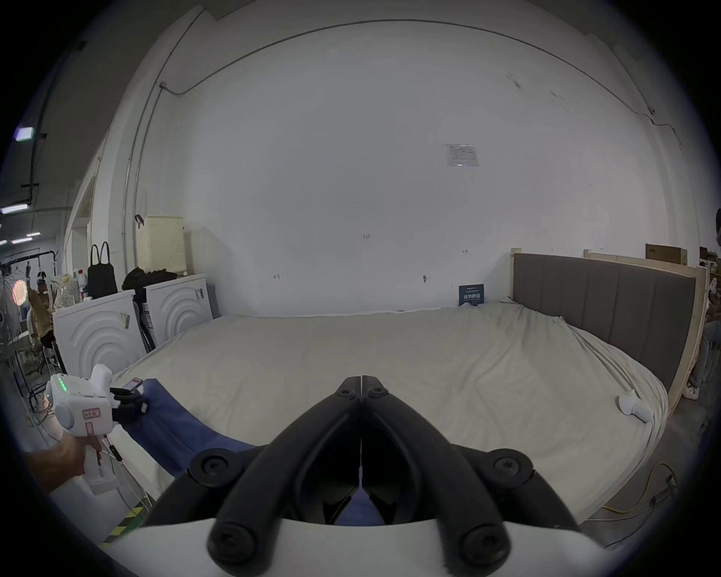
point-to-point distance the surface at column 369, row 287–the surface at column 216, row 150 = 69.4 in.
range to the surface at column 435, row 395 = 18.8 in.
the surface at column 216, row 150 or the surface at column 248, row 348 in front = The surface at column 248, row 348.
